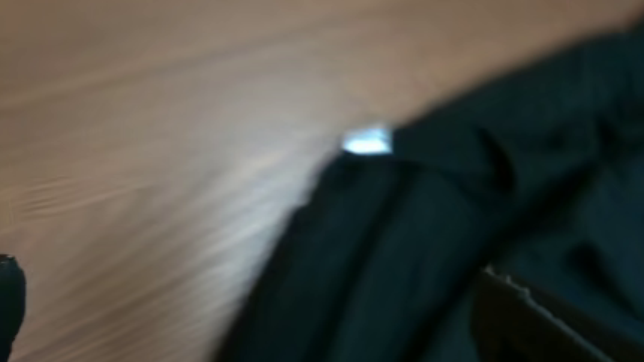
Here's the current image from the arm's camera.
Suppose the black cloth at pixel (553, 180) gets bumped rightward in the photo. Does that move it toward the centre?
no

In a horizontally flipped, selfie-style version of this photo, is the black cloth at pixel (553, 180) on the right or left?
left

